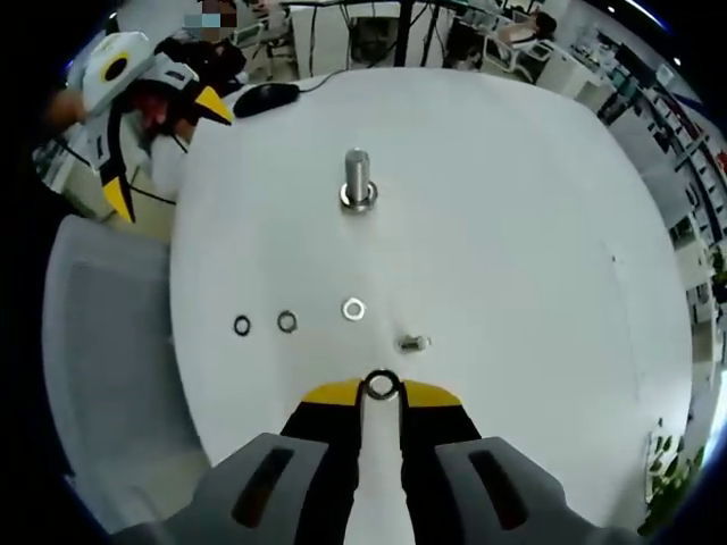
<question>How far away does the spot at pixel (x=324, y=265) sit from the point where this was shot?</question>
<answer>Roughly 21.4cm from the viewpoint.</answer>
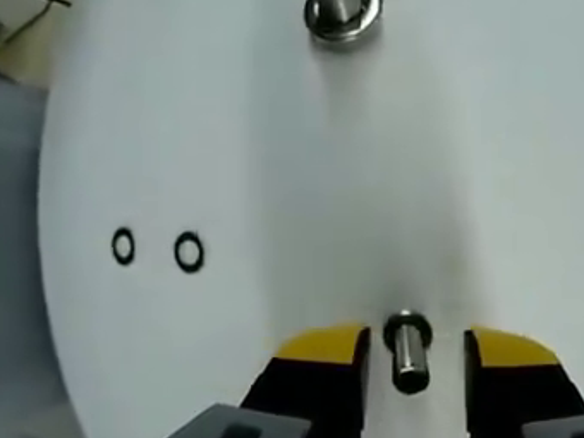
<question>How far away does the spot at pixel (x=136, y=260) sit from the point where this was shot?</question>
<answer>Roughly 18.3cm from the viewpoint.</answer>
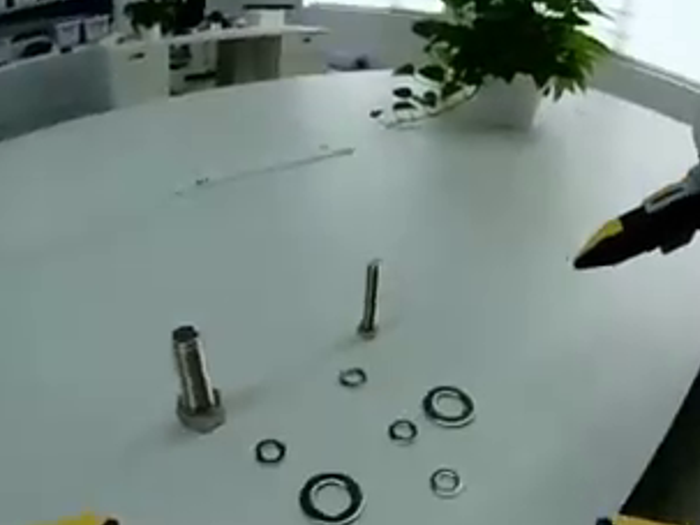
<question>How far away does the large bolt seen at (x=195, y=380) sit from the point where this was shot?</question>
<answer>Roughly 27.4cm from the viewpoint.</answer>
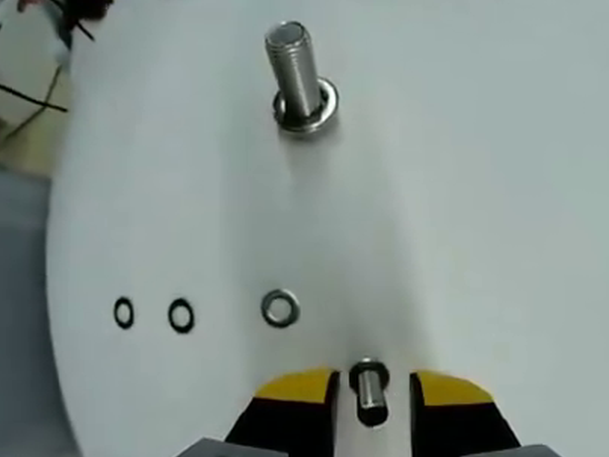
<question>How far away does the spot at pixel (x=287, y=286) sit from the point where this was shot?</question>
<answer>Roughly 16.0cm from the viewpoint.</answer>
